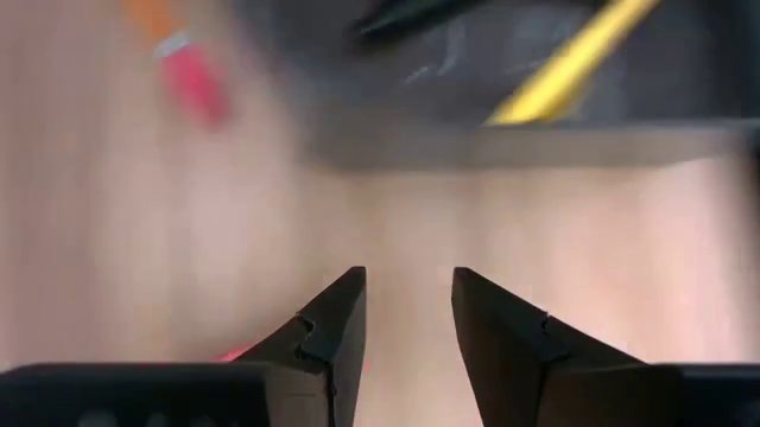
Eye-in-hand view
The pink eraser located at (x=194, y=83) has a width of 0.5 inches.
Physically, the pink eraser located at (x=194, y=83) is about 1.1 inches in length.
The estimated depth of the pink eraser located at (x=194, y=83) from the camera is 5.2 inches.
